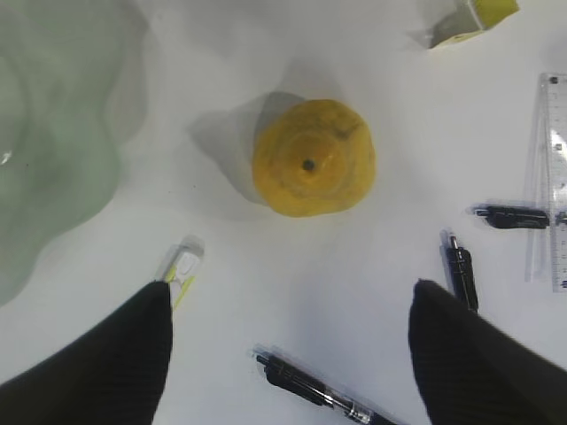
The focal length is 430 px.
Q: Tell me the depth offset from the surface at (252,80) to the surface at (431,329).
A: Roughly -17.4 cm.
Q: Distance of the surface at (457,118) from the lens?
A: Roughly 30.8 cm.
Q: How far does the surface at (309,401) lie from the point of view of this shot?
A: Roughly 29.4 cm.
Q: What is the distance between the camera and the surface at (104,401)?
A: Roughly 7.9 cm.
